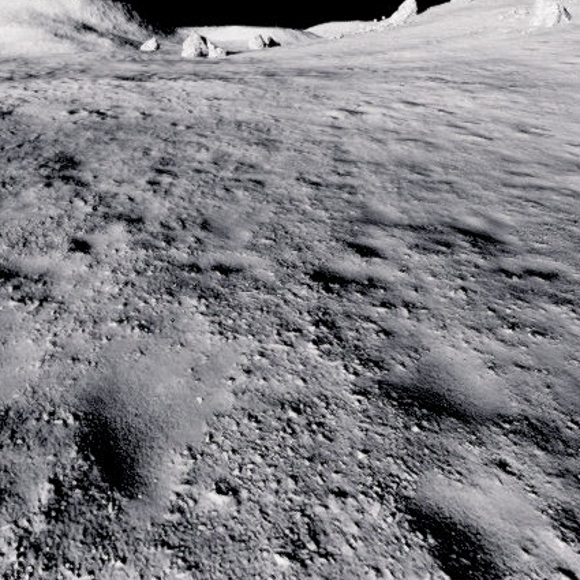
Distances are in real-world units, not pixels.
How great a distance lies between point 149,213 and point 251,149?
5184 millimetres

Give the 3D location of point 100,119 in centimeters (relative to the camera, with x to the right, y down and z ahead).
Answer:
(-708, -644, 1593)

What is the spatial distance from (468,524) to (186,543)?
171 centimetres

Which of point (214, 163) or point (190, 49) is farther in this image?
point (190, 49)

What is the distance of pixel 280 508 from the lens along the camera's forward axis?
9.60 feet

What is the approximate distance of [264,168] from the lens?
33.3 ft

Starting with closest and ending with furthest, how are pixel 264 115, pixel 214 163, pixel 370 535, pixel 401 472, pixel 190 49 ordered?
1. pixel 370 535
2. pixel 401 472
3. pixel 214 163
4. pixel 264 115
5. pixel 190 49

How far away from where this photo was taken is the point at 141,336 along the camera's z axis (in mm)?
4485

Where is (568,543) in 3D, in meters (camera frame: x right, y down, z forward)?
(1.66, 1.49, 2.72)

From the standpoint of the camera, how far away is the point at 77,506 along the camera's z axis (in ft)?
9.66

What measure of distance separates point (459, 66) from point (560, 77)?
813cm

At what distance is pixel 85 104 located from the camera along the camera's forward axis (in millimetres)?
19164

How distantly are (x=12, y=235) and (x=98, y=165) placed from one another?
13.9 ft

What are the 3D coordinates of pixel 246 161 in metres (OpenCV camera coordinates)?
(-1.08, -3.25, 10.67)

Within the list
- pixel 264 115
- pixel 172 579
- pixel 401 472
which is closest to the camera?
pixel 172 579

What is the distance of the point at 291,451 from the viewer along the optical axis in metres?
3.30

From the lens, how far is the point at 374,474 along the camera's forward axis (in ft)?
10.3

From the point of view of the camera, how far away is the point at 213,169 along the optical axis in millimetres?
10050

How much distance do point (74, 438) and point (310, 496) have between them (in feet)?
5.87

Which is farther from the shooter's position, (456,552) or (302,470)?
(302,470)

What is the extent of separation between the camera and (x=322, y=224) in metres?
7.12

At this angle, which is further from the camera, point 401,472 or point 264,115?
point 264,115

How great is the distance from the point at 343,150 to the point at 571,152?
20.0 ft
